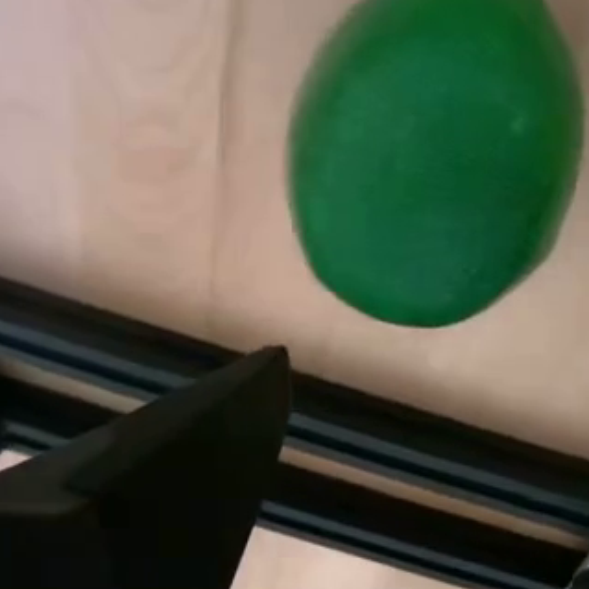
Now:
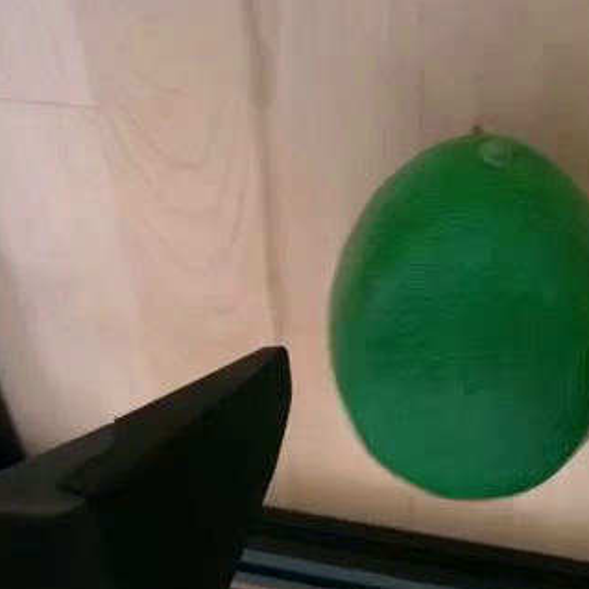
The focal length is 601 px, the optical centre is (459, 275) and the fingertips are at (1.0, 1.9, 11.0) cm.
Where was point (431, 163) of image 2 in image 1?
out of view
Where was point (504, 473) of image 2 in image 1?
[436, 298]
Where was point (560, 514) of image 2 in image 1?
[465, 379]
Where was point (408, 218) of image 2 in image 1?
[398, 22]
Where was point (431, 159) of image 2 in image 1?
out of view
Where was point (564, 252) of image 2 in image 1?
[542, 86]
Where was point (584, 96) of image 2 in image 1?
out of view
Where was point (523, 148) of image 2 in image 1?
out of view
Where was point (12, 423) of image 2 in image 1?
out of view
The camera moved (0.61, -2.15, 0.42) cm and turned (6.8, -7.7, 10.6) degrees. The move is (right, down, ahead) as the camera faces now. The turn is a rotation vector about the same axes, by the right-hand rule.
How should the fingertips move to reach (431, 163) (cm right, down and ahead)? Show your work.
Same point in image 1: out of view, so can't triangulate
Estimated depth ≈ 12.0 cm
Right of the camera = (x − centre x) × depth ÷ focal length = (431 − 459) × 12.0 ÷ 601 = -0.6 cm
Down from the camera = (y − centre y) × depth ÷ focal length = (163 − 275) × 12.0 ÷ 601 = -2.2 cm
From the fingertips = (right, down, depth) − fingertips = (-0.6, -2.2, 12.0) − (1.0, 1.9, 11.0) = (-1.6, -4.1, 1.0) cm
Would closing now pinch that exact spot? no
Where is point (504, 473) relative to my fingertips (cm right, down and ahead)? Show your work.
Same point in image 1: (436, 298)
Lens distortion: small
Corrected for the turn = (436, 298) rotated by (-6.8, 7.7, -10.6) degrees = (528, 366)
Parallax in y = 366 − 473 = -107 px
Pixels from centre = 366 − 275 = 91 px
Depth = (focal length × move down − pixels from centre × move ahead) ÷ parallax = (601 × (-2.15) − 91 × 0.42) ÷ (-107) = (-1292.15 − 38.22) ÷ (-107) = -1330.37 ÷ (-107) = 12.4 cm
Right of the camera = (x − centre x) × depth ÷ focal length = (504 − 459) × 12.4 ÷ 601 = 0.9 cm
Down from the camera = (y − centre y) × depth ÷ focal length = (473 − 275) × 12.4 ÷ 601 = 4.1 cm
From the fingertips = (right, down, depth) − fingertips = (0.9, 4.1, 12.4) − (1.0, 1.9, 11.0) = (-0.1, 2.2, 1.4) cm
Would closing now pinch that exact spot? no
